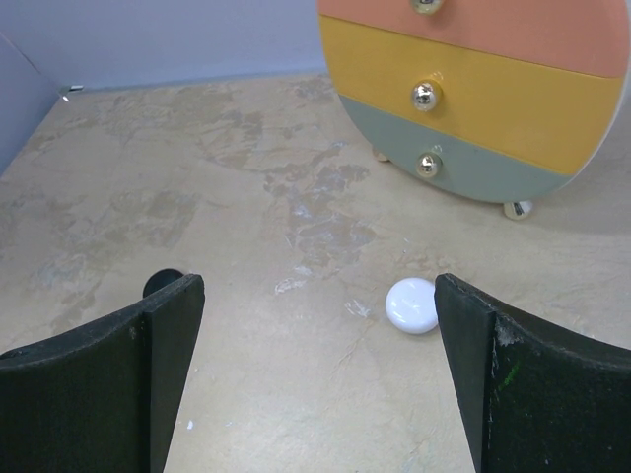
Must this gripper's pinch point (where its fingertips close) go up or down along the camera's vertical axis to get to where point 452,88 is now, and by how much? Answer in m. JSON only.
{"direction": "up", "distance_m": 0.125}

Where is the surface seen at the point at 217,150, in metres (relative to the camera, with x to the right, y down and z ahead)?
(-0.141, -0.123, 0.520)

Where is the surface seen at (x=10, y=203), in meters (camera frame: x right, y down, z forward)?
(-0.469, -0.057, 0.575)

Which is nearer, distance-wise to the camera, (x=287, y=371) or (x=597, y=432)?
(x=597, y=432)

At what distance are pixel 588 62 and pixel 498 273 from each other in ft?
0.613

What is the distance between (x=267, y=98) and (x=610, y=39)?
435mm

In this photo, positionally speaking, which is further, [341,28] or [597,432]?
[341,28]

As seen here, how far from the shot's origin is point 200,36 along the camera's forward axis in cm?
58.1

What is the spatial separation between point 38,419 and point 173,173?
495 millimetres

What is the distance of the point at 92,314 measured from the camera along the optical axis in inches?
16.94

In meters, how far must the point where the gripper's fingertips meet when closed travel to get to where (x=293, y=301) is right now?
0.235

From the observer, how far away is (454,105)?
285mm

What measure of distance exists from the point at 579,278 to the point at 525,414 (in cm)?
29.7

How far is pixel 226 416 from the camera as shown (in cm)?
33.8

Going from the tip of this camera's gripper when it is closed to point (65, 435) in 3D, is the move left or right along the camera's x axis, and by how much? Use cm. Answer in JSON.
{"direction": "left", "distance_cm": 4.6}

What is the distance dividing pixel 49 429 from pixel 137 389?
0.100 ft

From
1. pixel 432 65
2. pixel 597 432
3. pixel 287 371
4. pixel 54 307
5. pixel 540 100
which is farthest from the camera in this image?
pixel 54 307

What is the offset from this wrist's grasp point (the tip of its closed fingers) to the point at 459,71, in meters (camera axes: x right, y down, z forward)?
(0.094, -0.131, 0.109)

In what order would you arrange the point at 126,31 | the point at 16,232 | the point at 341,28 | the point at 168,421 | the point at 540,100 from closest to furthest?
the point at 168,421 → the point at 540,100 → the point at 341,28 → the point at 16,232 → the point at 126,31

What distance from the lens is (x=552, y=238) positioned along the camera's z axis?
347 mm

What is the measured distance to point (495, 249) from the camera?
0.355 m

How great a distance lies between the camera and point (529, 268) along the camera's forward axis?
0.339 m

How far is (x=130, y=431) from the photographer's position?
9.3 centimetres

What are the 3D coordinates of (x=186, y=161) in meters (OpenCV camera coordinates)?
(-0.184, -0.109, 0.524)

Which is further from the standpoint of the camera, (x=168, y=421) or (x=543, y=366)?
(x=168, y=421)

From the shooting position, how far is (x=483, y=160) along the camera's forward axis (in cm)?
30.8

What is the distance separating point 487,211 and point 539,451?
32.7 centimetres
